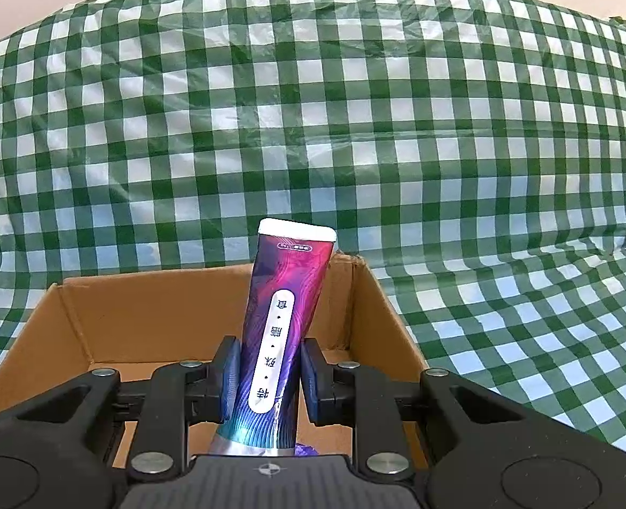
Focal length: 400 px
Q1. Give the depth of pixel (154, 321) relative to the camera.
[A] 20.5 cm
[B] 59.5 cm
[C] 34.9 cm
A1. C

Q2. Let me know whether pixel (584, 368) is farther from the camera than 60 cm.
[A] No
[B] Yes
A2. A

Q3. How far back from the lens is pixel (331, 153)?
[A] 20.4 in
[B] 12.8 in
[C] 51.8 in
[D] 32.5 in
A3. A

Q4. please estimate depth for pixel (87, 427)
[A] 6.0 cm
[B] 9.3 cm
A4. A

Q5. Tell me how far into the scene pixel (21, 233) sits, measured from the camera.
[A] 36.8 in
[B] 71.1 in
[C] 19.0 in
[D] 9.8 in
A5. C

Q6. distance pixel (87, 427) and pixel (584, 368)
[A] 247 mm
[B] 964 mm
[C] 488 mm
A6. C

